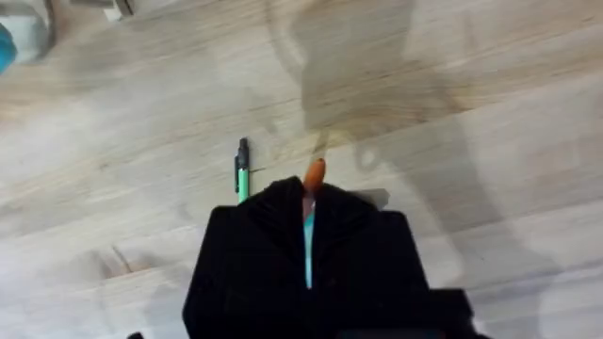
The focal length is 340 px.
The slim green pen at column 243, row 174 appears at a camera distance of 37.8 cm.
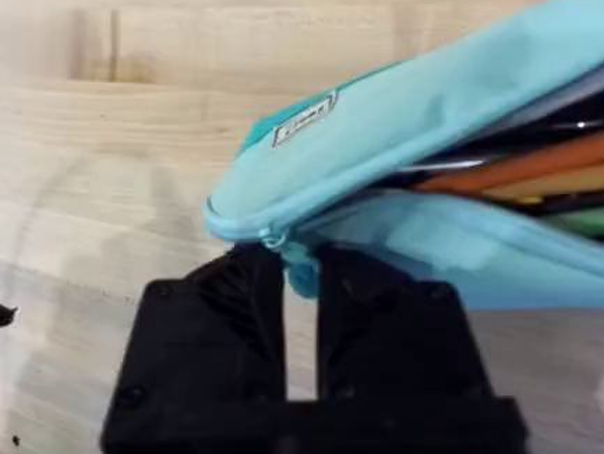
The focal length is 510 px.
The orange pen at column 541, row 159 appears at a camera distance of 18.6 cm.
